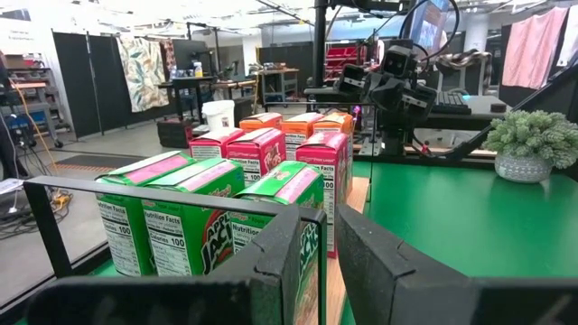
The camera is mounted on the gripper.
At what distance from the camera does pixel (89, 149) appear in cm? Digits only. 436
depth from camera for pixel (277, 27)
[cm] Digits only. 530
Please tell me the depth of pixel (379, 121) as seen from the camera. [cm] Digits only. 73
How far is it from pixel (432, 154) over to pixel (78, 56) in cm? Digits only. 579
